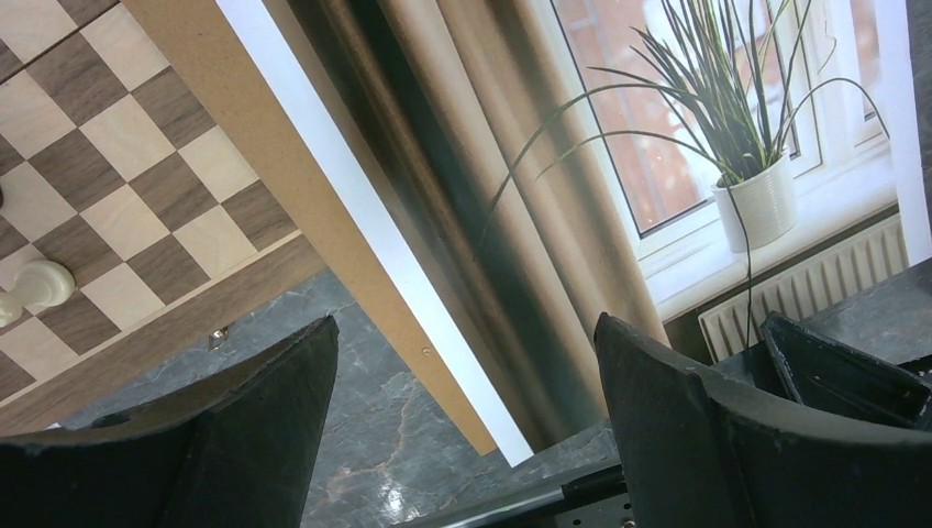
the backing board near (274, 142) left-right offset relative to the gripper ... 91mm left.
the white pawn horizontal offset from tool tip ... 214mm left.
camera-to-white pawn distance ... 232mm.
